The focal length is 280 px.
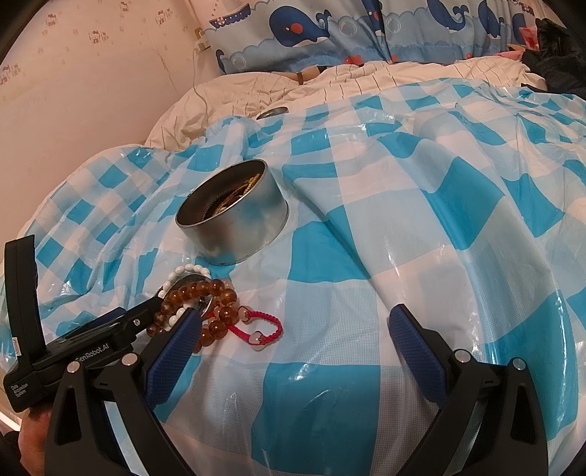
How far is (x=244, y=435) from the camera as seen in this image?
6.6cm

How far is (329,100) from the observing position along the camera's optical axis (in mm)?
446

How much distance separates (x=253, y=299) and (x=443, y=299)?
3.56 inches

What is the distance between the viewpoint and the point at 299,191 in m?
0.170

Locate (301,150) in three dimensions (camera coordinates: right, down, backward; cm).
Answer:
(0.9, -9.6, -24.3)

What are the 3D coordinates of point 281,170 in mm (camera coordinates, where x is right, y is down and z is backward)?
(-10, -60, -202)

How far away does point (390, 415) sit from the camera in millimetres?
58

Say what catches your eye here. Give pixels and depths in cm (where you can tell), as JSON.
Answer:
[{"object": "whale-print pillow", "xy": [332, 26]}, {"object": "white bead bracelet", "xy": [189, 271]}, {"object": "red cord bracelet", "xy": [263, 328]}, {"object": "amber bead bracelet", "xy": [198, 290]}, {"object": "small round metal lid", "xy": [272, 112]}, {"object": "round metal tin", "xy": [238, 222], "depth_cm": 13.9}]

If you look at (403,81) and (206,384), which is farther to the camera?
(403,81)

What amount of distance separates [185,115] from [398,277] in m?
0.658

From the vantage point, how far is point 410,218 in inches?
4.07

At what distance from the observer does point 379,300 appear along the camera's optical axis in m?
0.096

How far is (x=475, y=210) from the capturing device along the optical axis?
0.084 metres

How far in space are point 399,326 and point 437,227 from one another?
0.166ft

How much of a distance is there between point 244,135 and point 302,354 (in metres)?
0.281

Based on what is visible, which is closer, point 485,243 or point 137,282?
point 485,243

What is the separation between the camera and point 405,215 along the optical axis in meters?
0.106
